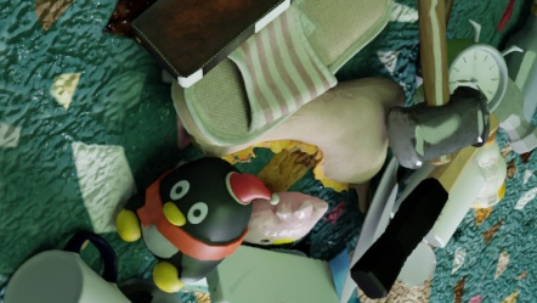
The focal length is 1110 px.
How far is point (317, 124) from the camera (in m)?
1.040
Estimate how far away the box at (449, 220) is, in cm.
129.3
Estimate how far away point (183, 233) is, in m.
0.930
